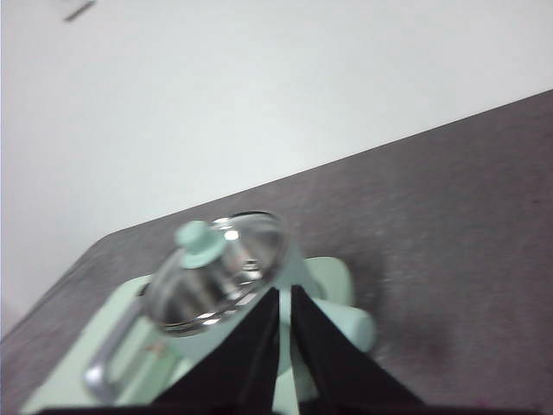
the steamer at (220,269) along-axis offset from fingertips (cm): 24.5
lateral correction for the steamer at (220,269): left
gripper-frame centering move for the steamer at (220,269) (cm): 6.5 to the left, then 13.3 down
